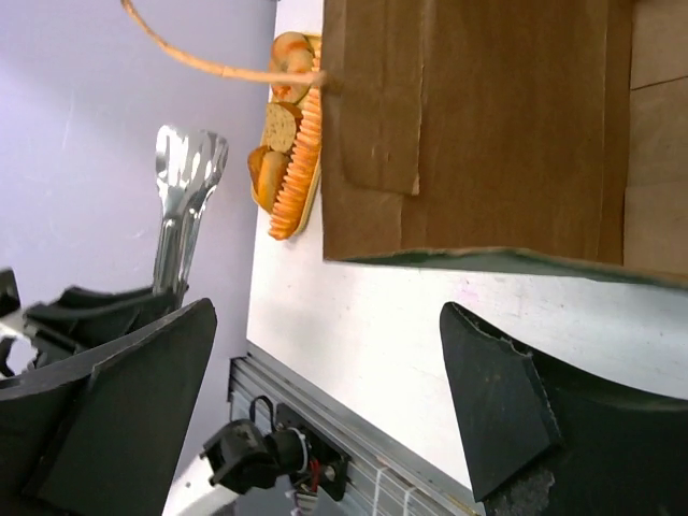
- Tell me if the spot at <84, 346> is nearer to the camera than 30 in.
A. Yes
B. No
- A
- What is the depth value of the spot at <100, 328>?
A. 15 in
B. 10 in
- A
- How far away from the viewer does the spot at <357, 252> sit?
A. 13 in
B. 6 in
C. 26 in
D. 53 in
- B
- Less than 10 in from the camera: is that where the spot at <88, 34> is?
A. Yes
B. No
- B
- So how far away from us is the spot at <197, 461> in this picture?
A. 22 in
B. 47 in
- A
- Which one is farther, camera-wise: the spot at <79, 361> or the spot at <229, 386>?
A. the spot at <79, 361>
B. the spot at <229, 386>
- B
